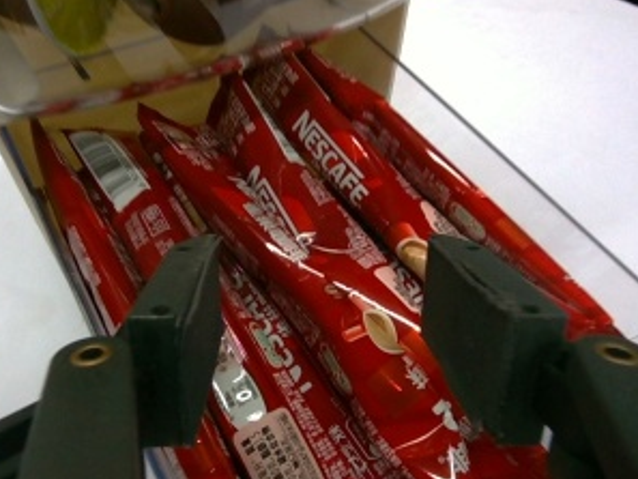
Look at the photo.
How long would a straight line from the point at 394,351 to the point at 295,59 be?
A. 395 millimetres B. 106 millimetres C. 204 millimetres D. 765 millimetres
B
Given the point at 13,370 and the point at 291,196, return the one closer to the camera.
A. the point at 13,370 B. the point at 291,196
B
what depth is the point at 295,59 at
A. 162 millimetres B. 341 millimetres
A
